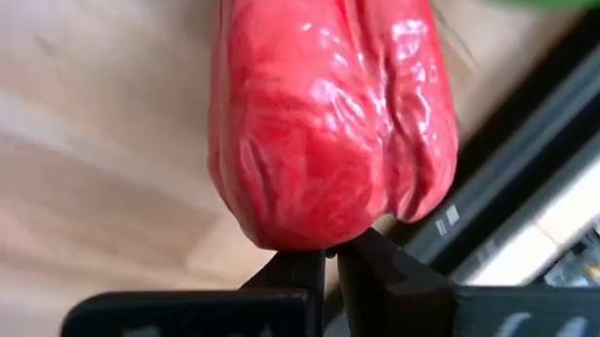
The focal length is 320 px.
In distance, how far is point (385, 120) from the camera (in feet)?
0.255

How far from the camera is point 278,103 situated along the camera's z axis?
0.071 m

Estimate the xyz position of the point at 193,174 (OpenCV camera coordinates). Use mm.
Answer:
(-42, 2, 127)

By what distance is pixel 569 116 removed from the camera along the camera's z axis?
16.1 centimetres

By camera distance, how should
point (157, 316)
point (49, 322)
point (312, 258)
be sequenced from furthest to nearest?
point (49, 322) → point (312, 258) → point (157, 316)

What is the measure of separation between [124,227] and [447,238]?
16.3 centimetres

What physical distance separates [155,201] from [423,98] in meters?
0.106

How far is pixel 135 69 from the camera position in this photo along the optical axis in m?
0.102

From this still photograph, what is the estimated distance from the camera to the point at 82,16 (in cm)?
9.1

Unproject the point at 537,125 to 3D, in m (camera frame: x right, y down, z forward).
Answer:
(0.118, -0.021, 0.155)

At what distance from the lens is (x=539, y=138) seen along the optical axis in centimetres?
16.2

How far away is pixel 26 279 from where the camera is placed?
12.7 centimetres

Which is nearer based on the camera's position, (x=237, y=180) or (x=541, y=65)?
(x=237, y=180)

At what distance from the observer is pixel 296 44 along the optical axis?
0.236ft

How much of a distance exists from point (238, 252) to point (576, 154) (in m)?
0.191

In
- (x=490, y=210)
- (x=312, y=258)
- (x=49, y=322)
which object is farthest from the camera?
(x=490, y=210)

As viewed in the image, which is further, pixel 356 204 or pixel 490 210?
pixel 490 210

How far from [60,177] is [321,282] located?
0.337 ft

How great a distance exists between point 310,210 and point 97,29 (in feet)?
0.274

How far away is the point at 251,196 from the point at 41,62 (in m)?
0.078

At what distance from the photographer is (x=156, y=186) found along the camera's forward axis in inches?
4.88

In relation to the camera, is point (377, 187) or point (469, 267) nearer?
point (377, 187)

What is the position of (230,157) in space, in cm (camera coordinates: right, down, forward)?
(-1.7, -0.3, 7.6)
